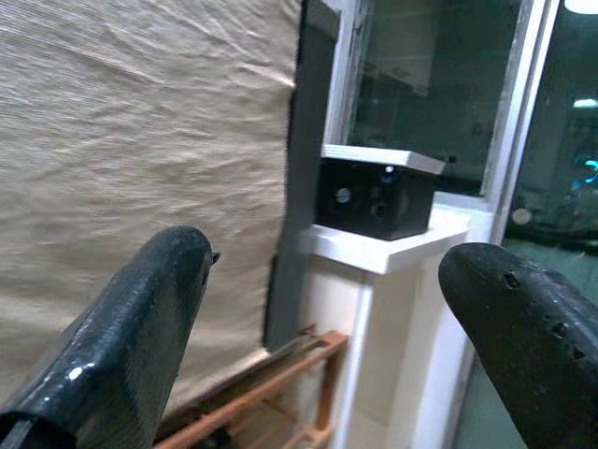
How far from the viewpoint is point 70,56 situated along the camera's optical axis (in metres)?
0.257

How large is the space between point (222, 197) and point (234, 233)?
4.2 centimetres

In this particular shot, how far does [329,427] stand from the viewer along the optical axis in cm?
64.9

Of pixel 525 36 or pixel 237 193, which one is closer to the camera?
pixel 237 193

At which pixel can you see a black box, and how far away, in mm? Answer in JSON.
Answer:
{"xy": [378, 196], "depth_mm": 685}

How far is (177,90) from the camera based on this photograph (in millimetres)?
320

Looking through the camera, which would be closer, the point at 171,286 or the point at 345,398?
the point at 171,286

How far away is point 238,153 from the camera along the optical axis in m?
0.386

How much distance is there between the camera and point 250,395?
1.509 ft

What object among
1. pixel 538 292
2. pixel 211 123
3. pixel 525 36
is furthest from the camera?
pixel 525 36

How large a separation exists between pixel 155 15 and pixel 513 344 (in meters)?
0.323

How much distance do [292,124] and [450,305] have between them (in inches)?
14.69

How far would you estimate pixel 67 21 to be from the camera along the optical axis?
25.2 centimetres

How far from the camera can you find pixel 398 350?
2.606 ft

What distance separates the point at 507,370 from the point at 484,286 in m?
0.017

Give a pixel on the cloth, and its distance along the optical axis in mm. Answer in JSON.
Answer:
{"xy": [141, 140], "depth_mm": 304}

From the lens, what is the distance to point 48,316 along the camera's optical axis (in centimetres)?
27.3

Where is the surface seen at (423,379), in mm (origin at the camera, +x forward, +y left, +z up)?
(968, -329, -409)

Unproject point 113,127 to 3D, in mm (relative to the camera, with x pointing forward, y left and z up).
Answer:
(286, 137, 69)
